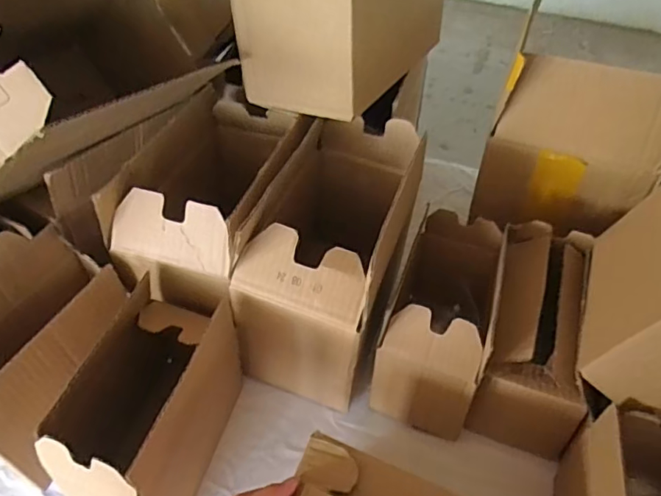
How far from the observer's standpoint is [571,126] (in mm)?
565

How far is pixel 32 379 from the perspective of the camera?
44.5cm

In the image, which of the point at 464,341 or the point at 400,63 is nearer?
the point at 464,341

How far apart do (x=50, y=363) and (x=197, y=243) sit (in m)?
0.16

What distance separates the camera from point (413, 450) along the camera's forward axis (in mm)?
540

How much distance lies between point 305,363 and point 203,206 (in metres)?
0.18

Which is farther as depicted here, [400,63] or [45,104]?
[400,63]

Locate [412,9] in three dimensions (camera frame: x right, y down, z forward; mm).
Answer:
(94, -274, 600)

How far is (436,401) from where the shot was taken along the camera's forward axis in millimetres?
506

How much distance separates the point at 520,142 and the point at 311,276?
11.60 inches

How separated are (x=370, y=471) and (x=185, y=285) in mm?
251

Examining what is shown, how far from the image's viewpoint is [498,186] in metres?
0.63

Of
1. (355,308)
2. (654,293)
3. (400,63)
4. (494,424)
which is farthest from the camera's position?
(400,63)

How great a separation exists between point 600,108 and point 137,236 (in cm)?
49.3

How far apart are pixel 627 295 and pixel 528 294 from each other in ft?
0.37

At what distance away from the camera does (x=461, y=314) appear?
64.4 cm

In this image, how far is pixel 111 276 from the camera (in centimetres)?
50.2

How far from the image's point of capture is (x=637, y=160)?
54.7 cm

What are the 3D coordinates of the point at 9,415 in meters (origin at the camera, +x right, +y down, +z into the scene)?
(-0.265, 0.138, 0.431)

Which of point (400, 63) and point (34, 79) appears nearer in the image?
point (34, 79)

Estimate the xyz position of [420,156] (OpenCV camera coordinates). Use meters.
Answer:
(0.093, -0.095, 0.540)

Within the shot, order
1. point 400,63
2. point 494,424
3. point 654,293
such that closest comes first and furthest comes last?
point 654,293 → point 494,424 → point 400,63

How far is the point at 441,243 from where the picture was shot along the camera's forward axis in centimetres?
60.0
